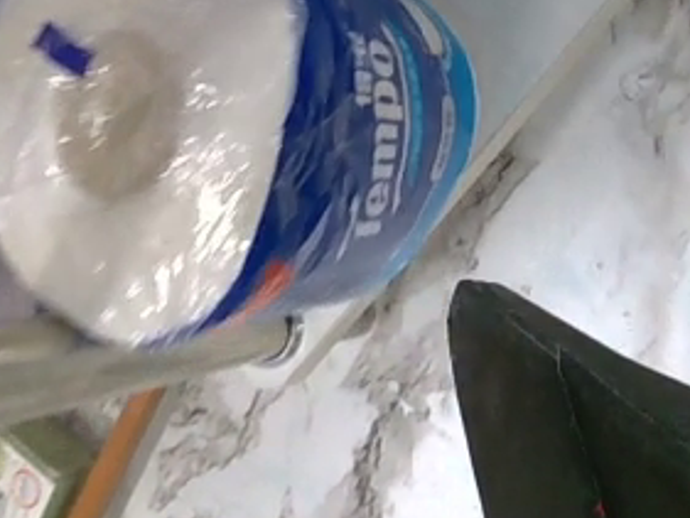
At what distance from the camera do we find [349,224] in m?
0.233

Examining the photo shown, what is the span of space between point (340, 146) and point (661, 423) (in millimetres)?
133

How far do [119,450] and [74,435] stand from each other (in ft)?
0.121

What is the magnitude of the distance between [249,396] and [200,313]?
0.209 m

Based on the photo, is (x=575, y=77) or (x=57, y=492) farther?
(x=57, y=492)

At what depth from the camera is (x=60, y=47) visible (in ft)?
0.737

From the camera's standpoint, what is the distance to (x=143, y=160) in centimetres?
21.5

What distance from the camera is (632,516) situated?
0.310 ft

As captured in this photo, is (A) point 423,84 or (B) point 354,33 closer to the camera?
(B) point 354,33

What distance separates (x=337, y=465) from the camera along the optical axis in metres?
0.398

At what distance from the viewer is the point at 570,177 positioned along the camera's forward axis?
352 mm

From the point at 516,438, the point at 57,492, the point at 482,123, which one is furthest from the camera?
the point at 57,492

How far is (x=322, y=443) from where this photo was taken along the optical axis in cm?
40.1

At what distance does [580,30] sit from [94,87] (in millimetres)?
144

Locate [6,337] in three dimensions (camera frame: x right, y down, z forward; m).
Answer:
(-0.078, 0.018, 0.216)

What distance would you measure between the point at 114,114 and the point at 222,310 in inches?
2.06

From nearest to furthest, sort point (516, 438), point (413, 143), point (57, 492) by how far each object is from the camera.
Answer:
point (516, 438) < point (413, 143) < point (57, 492)

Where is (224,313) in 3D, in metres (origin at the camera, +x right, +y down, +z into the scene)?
(-0.027, 0.012, 0.214)

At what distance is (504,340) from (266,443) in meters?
0.295

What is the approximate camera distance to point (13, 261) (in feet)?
0.768

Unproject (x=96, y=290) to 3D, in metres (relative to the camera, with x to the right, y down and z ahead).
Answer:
(-0.059, 0.008, 0.224)

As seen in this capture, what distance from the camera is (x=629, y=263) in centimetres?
34.5

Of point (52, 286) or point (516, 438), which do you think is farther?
point (52, 286)
